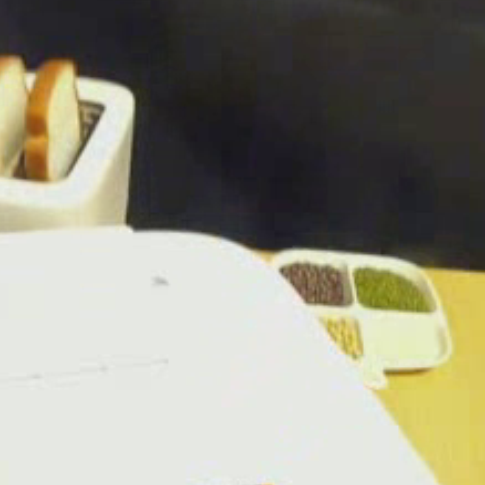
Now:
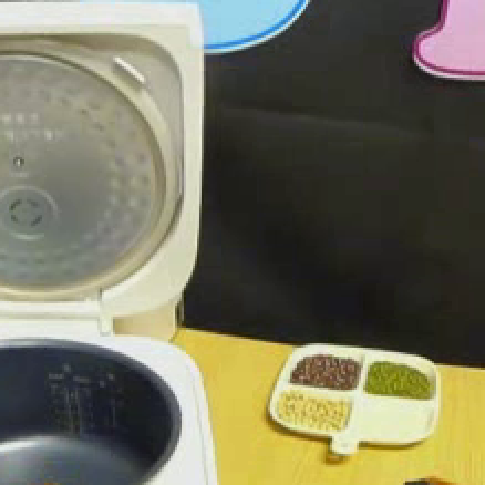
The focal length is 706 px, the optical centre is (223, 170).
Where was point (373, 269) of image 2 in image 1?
[337, 165]
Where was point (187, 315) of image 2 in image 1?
[133, 208]
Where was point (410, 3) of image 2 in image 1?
out of view
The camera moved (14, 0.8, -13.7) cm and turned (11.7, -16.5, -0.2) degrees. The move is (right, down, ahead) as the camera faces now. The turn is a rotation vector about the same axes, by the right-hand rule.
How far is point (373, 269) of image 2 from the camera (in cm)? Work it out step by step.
Match in image 1: (337, 165)
Lens distortion: too large to triangulate
Depth ≈ 76.3 cm
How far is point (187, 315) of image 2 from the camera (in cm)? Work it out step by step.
Match in image 1: (133, 208)
Lens distortion: too large to triangulate
Depth ≈ 82.4 cm
